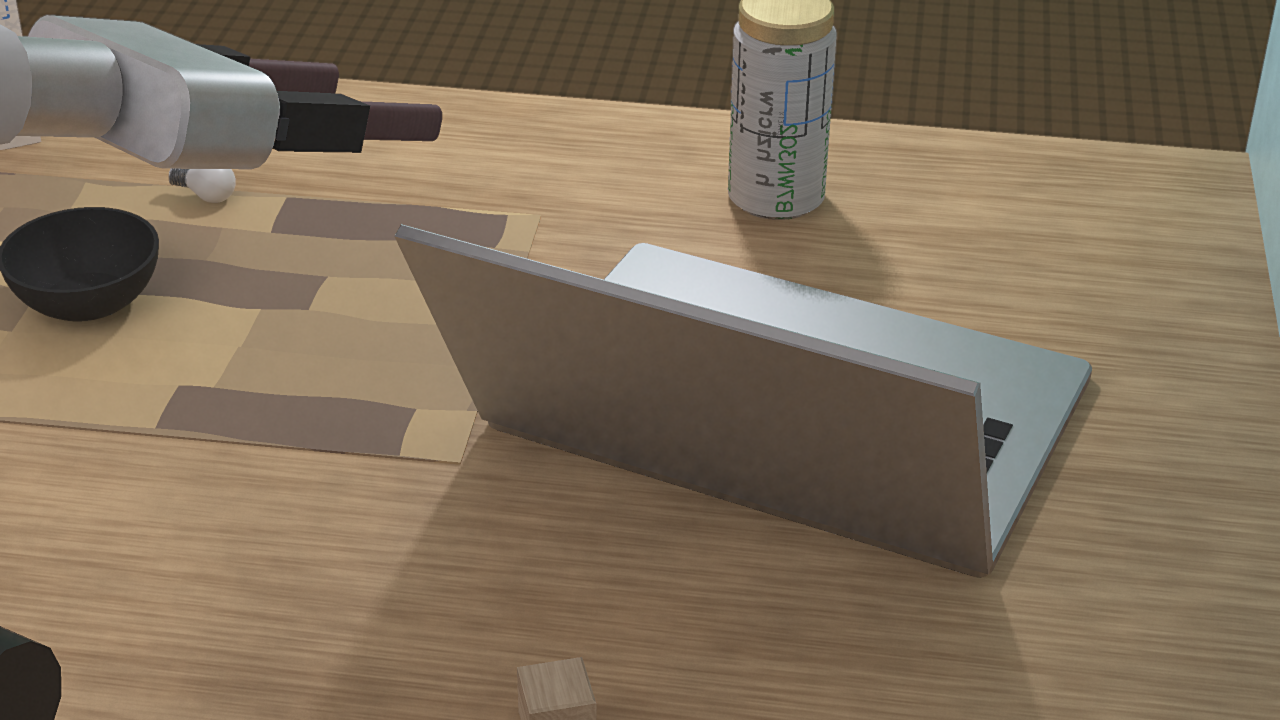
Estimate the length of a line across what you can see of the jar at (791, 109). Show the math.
Physical span ≈ 6.7 cm
Edge pixels: (731, 107), (830, 111)
Span in the image = √((830 − 731)² + (111 − 107)²) = 99 px
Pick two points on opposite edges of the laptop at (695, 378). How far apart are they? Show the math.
Physical span ≈ 36.8 cm
Edge pixels: (429, 308), (1043, 471)
Span in the image = √((1043 − 429)² + (471 − 308)²) = 635 px
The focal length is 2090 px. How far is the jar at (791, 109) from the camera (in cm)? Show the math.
Distance = focal length × physical span ÷ span in the image = 2090 × 6.7 ÷ 99 = 141.4 cm
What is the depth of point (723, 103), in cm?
296.3
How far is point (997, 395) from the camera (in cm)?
127.1
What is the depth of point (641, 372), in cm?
110.9
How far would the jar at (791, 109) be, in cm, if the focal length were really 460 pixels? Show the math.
Distance = focal length × physical span ÷ span in the image = 460 × 6.7 ÷ 99 = 31.1 cm
